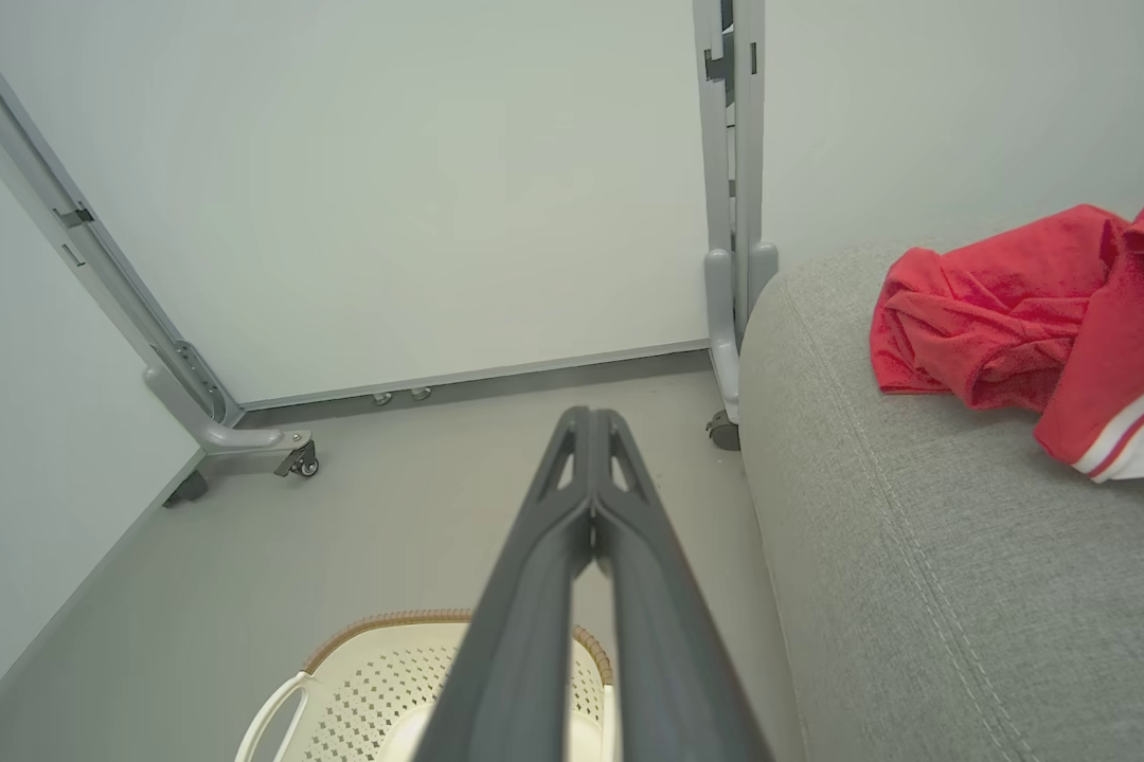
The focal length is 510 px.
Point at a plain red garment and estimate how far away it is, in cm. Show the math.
Location: (980, 308)
Endpoints: (892, 266), (1078, 330)
Span in the image = √((1078 - 892)² + (330 - 266)²) = 197 px
Real span ≈ 11.1 cm
Distance from the camera = focal length · real span / span in the image = 510 · 11.1 / 197 = 28.7 cm
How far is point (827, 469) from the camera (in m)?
0.356
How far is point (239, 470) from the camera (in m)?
1.051
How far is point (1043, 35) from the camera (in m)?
0.606
